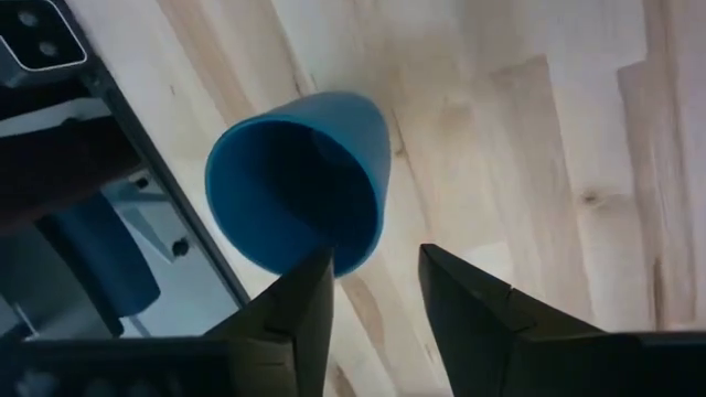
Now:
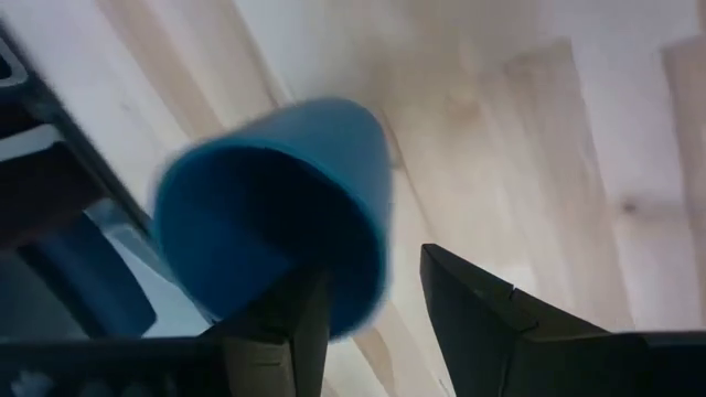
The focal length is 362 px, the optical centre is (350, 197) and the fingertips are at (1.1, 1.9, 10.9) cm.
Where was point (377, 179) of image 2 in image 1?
[382, 162]
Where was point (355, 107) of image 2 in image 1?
[367, 101]
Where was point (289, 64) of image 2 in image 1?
[313, 57]
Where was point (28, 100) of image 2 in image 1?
[87, 79]
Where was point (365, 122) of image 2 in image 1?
[374, 113]
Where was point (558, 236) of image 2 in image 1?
[531, 222]
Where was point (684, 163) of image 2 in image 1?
[634, 163]
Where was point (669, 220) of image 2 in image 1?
[622, 210]
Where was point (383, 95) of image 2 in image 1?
[390, 92]
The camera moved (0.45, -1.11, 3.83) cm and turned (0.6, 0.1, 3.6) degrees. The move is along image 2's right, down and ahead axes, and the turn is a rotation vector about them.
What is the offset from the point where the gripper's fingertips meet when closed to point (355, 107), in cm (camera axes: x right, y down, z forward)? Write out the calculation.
Match in image 1: (367, 101)
Lens distortion: small
Corrected for the turn = (367, 101) rotated by (-0.6, -0.1, -3.6) degrees = (360, 104)
Shift in x = 360 - 355 = 5 px, too small to triangulate
Estimated depth ≈ 18.6 cm
Right of the camera = (x - centre x) × depth / focal length = (355 - 350) × 18.6 / 362 = 0.3 cm
Down from the camera = (y - centre y) × depth / focal length = (107 - 197) × 18.6 / 362 = -4.6 cm
Offset = (right, down, depth) - fingertips = (0.3, -4.6, 18.6) - (1.1, 1.9, 10.9) = (-0.8, -6.5, 7.7) cm
Between the fingers? no
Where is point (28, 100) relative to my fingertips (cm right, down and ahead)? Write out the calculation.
Match in image 1: (87, 79)
Lens distortion: small
Corrected for the turn = (87, 79) rotated by (-0.6, -0.1, -3.6) degrees = (80, 100)
Shift in x = 80 - 28 = 52 px
Pixels from centre = 80 - 350 = -270 px
Depth = (focal length × move right - pixels from centre × move ahead) / shift = (362 × 0.45 - (-270) × 3.83) / 52 = (162.9 - (-1034.1)) / 52 = 1197 / 52 = 23.0 cm
Right of the camera ≈ -20.8 cm
Down from the camera ≈ -6.2 cm
Offset = (right, down, depth) - fingertips = (-20.8, -6.2, 23.0) - (1.1, 1.9, 10.9) = (-21.9, -8.1, 12.1) cm
Between the fingers? no
